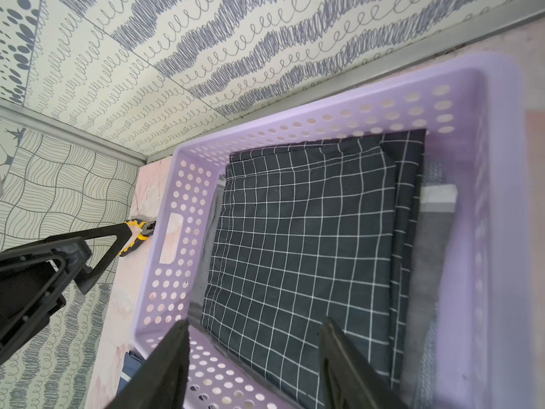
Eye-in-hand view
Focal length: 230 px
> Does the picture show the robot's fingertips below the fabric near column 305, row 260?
yes
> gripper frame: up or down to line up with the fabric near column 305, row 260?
down
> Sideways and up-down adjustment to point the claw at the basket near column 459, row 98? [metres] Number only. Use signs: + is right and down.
(+0.130, -0.077)
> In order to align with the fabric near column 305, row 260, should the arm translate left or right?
right
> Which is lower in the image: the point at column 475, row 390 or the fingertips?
the point at column 475, row 390
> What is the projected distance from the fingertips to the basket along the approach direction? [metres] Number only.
0.094
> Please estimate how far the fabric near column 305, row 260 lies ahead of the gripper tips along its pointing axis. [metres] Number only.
0.108
